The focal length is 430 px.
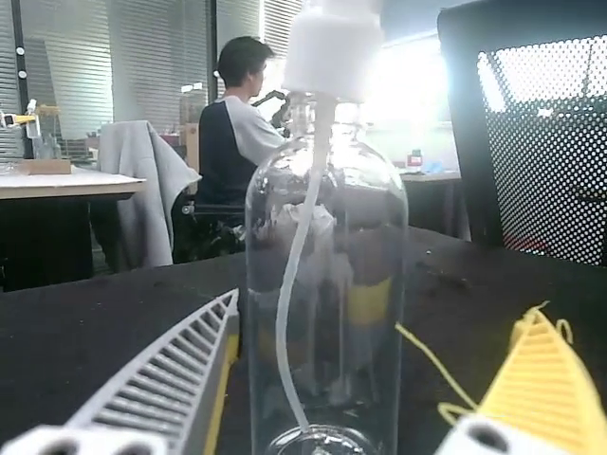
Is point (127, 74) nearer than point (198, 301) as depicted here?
No

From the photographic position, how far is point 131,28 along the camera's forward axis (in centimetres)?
256.3

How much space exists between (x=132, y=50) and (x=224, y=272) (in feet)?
8.588

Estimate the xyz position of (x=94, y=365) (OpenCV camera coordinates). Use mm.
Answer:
(-96, 69, 209)

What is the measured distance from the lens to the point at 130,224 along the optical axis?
63.11 inches

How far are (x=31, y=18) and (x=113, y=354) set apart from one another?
2682mm

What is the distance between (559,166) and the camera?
1.218ft

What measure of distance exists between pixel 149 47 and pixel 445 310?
109.28 inches

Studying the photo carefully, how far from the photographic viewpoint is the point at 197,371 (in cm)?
9.4

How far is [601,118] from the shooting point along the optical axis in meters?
0.331

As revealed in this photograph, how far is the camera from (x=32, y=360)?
0.213 m

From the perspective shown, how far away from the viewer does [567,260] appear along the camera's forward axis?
391 mm

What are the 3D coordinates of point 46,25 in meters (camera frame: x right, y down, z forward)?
(-1.322, -1.058, 2.319)

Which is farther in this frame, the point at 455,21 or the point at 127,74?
the point at 127,74

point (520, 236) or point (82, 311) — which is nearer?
point (82, 311)

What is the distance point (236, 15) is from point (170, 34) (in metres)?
0.435

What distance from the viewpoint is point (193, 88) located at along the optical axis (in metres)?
2.789
